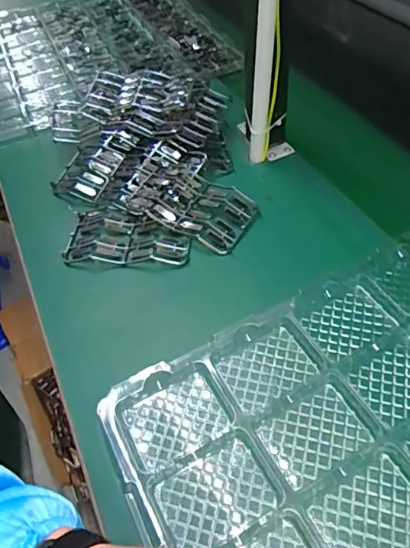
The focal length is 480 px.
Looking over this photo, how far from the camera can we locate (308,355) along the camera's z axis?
455 mm

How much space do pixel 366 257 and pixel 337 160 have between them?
0.809 feet

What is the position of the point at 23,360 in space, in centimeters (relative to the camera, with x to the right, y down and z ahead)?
(-46.2, 21.8, 121.5)

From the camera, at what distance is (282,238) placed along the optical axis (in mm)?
548

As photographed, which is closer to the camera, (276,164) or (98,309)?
(98,309)

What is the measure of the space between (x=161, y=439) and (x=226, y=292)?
167 mm

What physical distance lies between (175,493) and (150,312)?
0.19 m

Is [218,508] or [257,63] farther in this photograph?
[257,63]

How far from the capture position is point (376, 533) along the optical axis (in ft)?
1.18

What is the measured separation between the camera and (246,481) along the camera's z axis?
38.8cm

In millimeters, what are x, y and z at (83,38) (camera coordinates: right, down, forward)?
(-246, -476, 940)

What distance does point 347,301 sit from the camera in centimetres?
48.8

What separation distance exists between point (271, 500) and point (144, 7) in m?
1.01

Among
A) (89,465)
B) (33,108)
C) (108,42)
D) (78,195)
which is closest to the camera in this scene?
(89,465)

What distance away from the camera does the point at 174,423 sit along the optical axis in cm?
42.5

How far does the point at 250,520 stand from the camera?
370 millimetres

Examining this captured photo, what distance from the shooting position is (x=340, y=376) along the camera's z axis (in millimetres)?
438

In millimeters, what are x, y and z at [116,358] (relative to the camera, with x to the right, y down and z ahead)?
(-90, 85, 483)

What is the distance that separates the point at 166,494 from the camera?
1.273 ft

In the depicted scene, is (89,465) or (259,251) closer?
(89,465)

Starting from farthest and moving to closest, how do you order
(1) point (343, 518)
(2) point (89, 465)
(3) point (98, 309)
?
(3) point (98, 309) > (2) point (89, 465) > (1) point (343, 518)

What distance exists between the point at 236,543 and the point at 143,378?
15.0 centimetres

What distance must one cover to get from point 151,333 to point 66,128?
35.9cm
